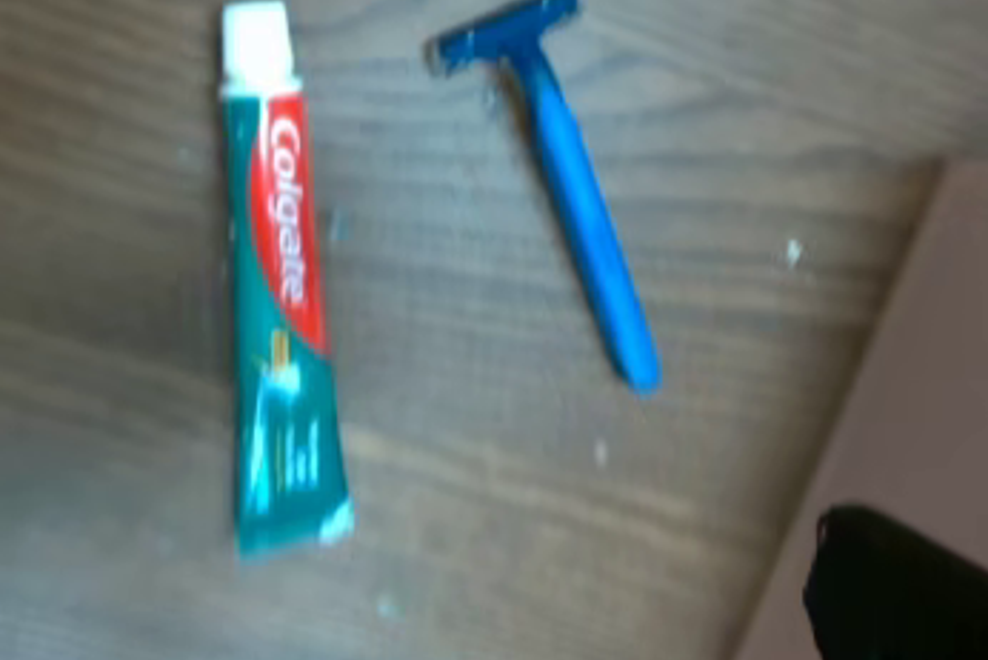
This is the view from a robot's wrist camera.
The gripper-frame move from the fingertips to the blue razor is 3.5 cm right, 0.4 cm up and 17.2 cm forward.
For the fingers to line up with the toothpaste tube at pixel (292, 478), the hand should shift 1.9 cm left.
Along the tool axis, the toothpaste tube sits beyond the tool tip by 12.2 cm.
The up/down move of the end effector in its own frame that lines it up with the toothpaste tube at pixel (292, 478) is 10.4 cm down.
